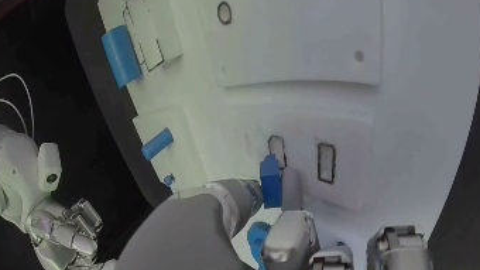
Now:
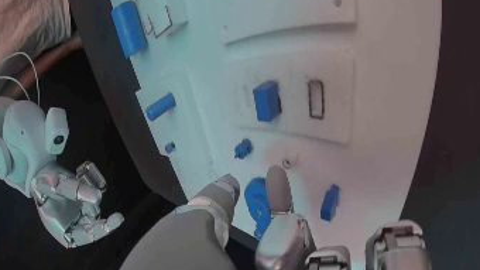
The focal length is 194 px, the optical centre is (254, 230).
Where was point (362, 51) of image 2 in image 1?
[382, 115]
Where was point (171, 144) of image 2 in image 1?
[170, 176]
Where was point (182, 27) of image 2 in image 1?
[177, 60]
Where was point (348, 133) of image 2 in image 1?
[359, 201]
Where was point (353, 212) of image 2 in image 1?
[359, 269]
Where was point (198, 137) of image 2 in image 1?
[197, 177]
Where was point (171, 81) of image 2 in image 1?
[168, 115]
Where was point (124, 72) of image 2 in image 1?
[121, 98]
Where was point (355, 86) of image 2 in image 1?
[371, 153]
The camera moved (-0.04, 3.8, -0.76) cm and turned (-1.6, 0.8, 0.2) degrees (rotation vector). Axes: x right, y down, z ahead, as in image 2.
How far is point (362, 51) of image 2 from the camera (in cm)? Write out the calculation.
Match in image 1: (382, 115)
Lens distortion: too large to triangulate
Estimated depth ~ 9.0 cm
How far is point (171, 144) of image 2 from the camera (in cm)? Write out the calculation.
Match in image 1: (170, 176)
Lens distortion: too large to triangulate
Estimated depth ~ 27.9 cm
